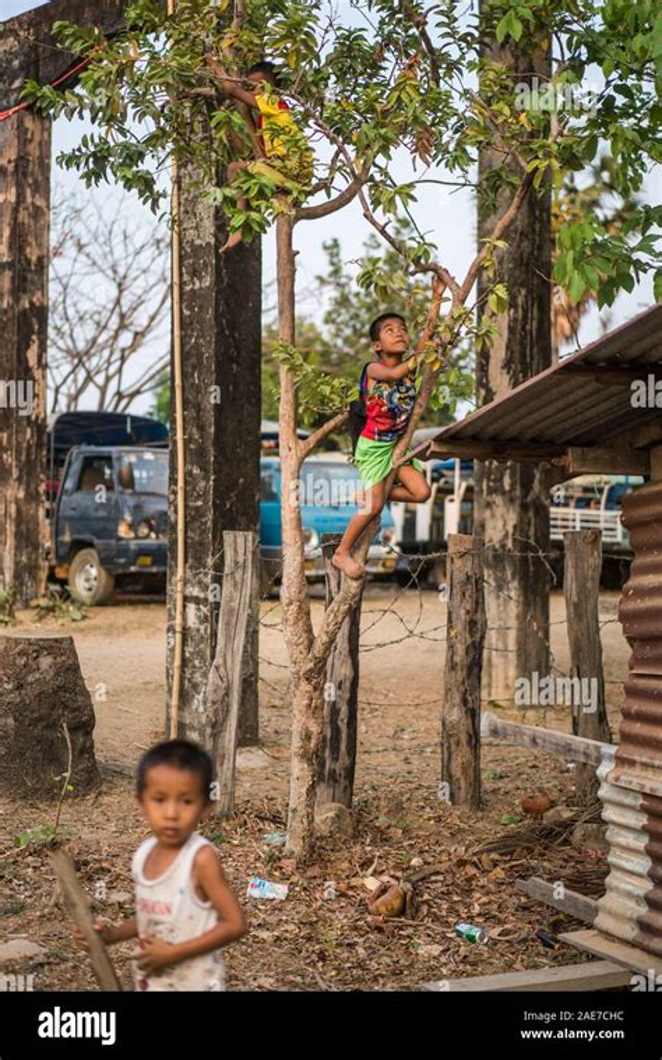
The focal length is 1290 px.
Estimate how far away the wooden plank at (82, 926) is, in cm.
335.7
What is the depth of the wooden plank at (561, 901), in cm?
543.4
